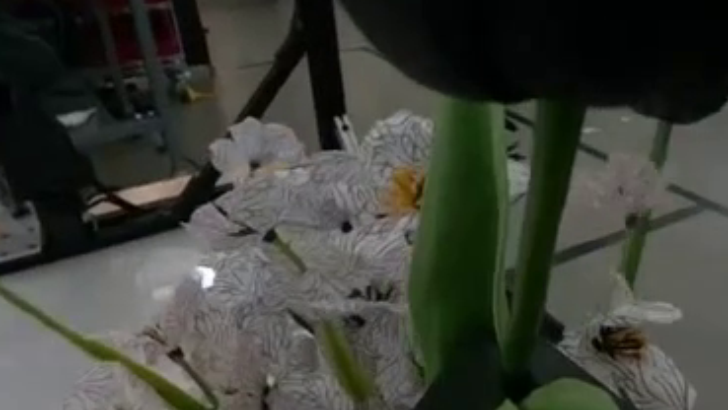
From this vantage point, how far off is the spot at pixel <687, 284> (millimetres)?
Around 2019 millimetres
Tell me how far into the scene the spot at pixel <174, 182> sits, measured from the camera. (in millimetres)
Around 1011 millimetres
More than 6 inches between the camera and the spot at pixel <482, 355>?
No
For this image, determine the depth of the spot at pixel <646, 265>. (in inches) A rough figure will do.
Around 85 inches
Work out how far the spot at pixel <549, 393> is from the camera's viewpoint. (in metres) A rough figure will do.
Around 0.08 metres
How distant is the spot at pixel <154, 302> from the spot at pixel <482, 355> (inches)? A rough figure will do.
Around 27 inches
